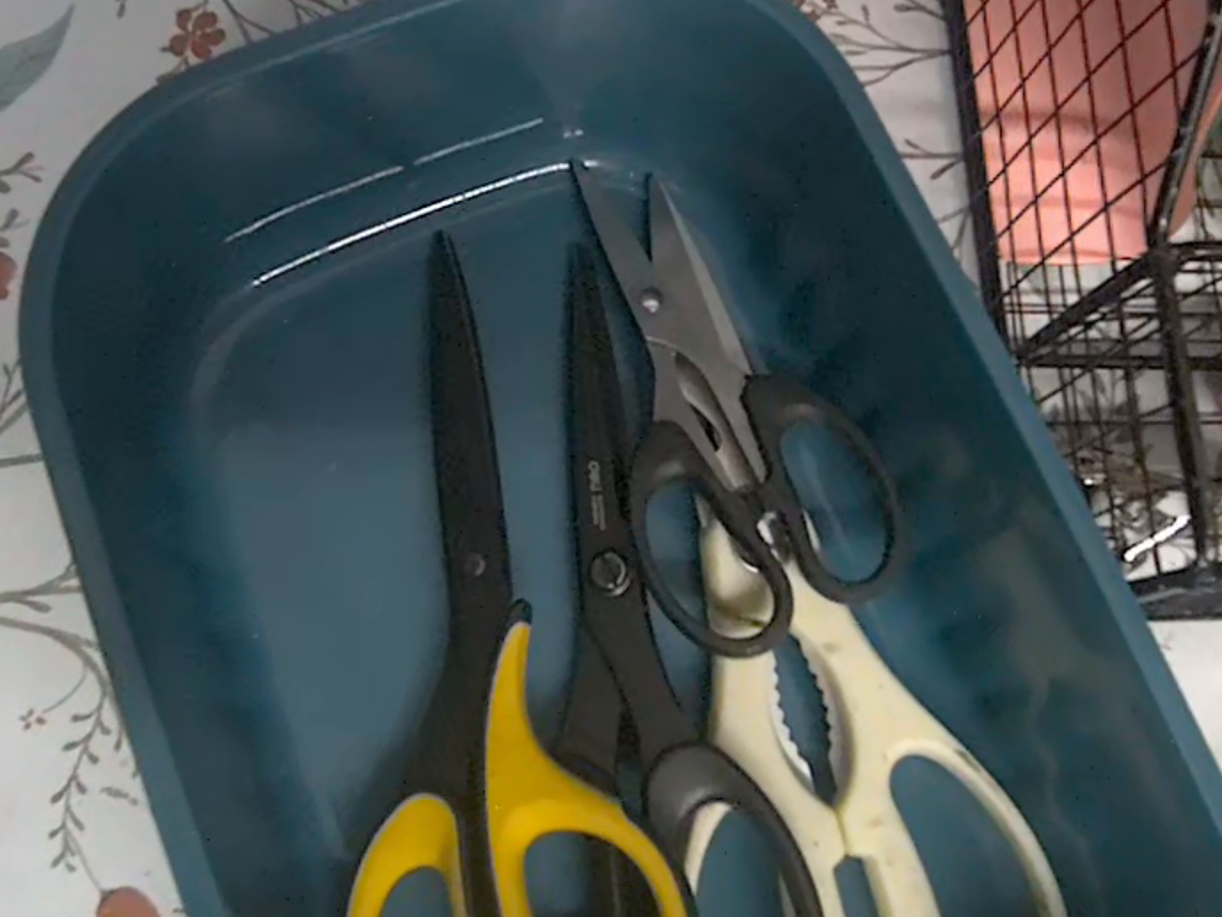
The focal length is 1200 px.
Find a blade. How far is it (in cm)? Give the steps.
Position in the image: (457, 358)
Opposite edges: (437, 237), (484, 631)
Size in the image = sqrt((484 - 437)^2 + (631 - 237)^2) = 397 px
True size: about 8.8 cm
Distance = focal length * true size / size in the image = 1200 * 8.8 / 397 = 26.6 cm
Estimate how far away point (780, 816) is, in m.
0.242
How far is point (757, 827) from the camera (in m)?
0.242
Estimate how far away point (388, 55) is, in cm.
23.9
